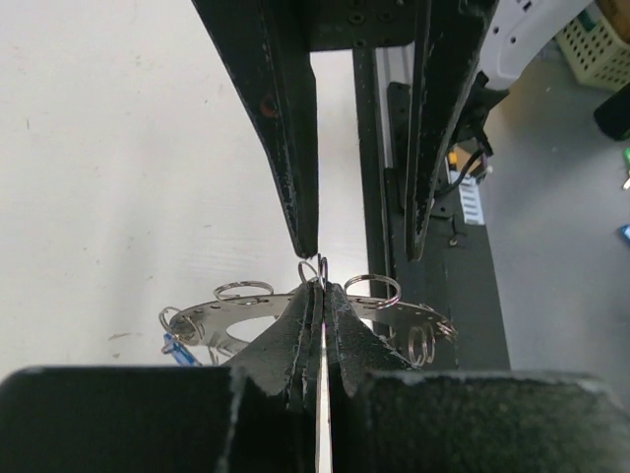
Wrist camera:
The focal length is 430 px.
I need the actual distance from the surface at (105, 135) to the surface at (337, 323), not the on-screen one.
~420 mm.
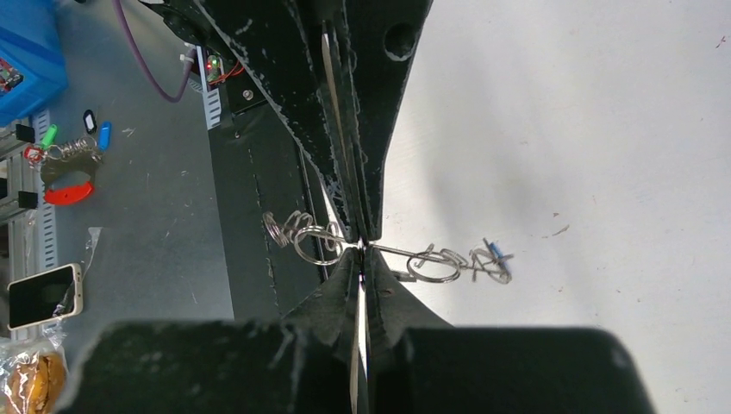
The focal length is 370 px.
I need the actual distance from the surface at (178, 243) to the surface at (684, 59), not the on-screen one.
~612 mm.
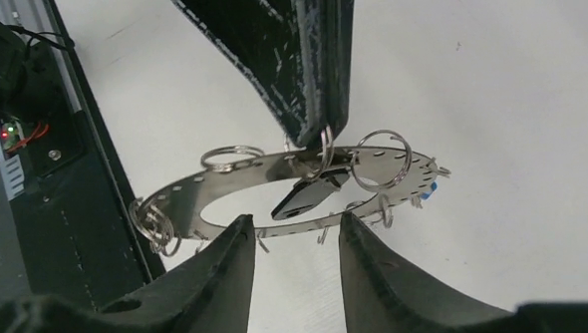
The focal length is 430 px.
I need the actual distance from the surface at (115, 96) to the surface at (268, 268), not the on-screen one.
~305 mm.
